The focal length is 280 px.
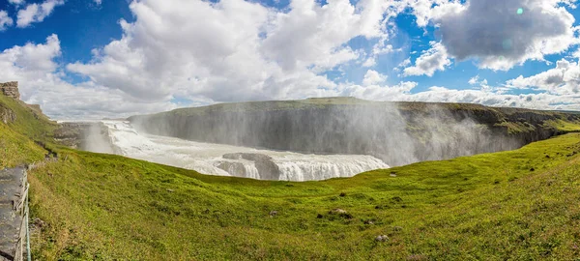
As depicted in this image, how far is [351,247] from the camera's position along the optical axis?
23.1m

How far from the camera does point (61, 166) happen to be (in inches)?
1259

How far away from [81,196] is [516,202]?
37.3 metres

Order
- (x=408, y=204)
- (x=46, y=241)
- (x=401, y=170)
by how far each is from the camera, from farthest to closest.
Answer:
(x=401, y=170) > (x=408, y=204) > (x=46, y=241)

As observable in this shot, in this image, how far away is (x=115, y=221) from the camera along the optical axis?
23.0 meters

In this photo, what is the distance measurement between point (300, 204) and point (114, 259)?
97.3 feet

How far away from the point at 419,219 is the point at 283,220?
47.1ft

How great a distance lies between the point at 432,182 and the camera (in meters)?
57.3

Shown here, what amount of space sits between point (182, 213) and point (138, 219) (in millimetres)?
5404

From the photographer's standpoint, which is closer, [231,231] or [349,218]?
[231,231]

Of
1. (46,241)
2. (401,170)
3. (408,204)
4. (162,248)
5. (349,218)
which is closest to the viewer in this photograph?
(46,241)

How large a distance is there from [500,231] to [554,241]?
11.3 ft

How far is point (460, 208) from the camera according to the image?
27.5 meters

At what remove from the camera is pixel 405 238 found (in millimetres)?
22094

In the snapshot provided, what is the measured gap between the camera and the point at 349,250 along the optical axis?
22594mm

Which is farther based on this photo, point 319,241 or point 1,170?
point 319,241

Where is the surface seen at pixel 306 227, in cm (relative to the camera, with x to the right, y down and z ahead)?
(185, 1062, 3070)

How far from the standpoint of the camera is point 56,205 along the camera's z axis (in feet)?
57.7

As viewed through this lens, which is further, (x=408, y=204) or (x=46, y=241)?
(x=408, y=204)

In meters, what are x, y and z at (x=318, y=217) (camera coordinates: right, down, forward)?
(3.44, 10.44, 33.91)

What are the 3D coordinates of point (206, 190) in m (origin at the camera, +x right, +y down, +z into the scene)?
(-12.61, 9.11, 42.34)

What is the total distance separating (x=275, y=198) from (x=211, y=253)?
24.8 metres

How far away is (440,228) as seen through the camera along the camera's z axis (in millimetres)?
22078
